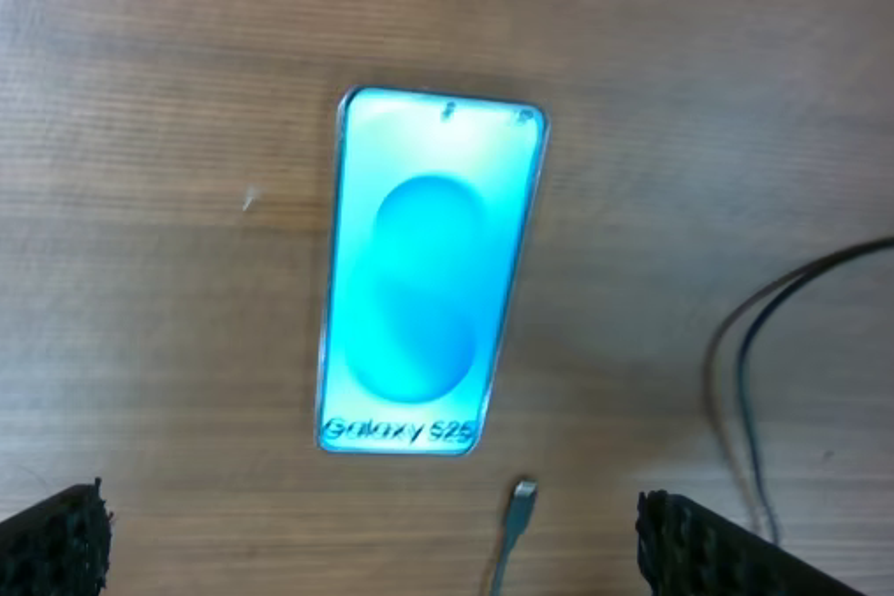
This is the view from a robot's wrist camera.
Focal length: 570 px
what depth is the phone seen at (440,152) at
Report lengths in centimeters. Use a full sentence.

The range from the camera to the phone is 19.5 cm.

sideways + vertical offset from gripper axis to the phone
Report lengths in centimeters. Use a full sentence.

In the wrist camera view, aligning the jaws with the phone takes a move of 2.0 cm to the right and 3.7 cm up.

